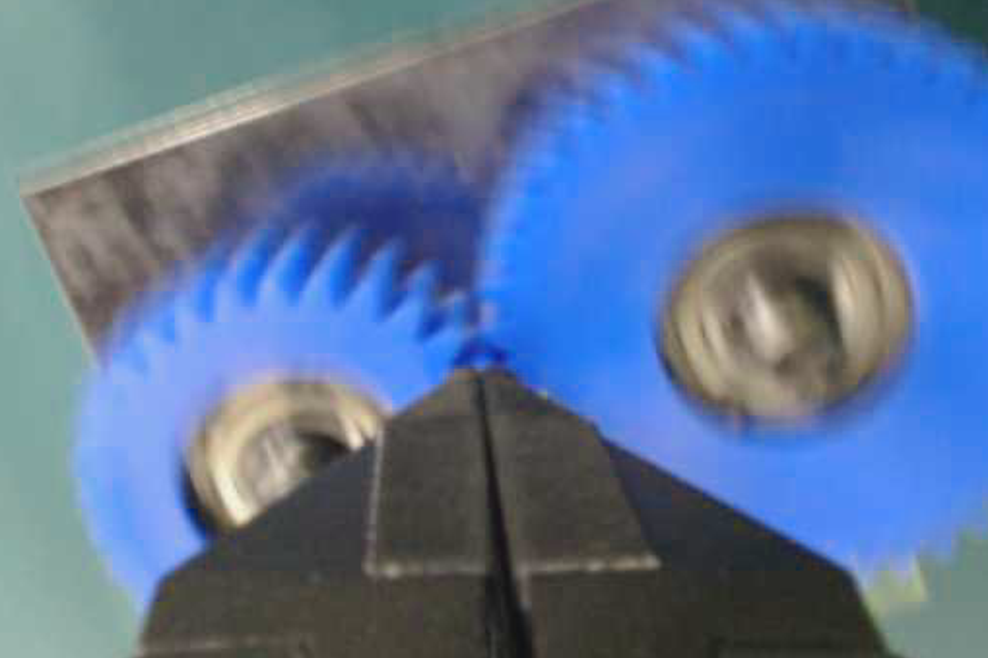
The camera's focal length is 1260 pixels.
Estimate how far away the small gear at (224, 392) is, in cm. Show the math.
Real span ~ 5.6 cm
Opposite edges: (82, 496), (399, 265)
Span in pixels = sqrt((399 - 82)**2 + (496 - 265)**2) = 392 px
Depth = focal length * real span / span in pixels = 1260 * 5.6 / 392 = 18.0 cm
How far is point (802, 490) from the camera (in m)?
0.175
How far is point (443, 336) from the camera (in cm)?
16.9
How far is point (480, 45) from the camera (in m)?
0.198
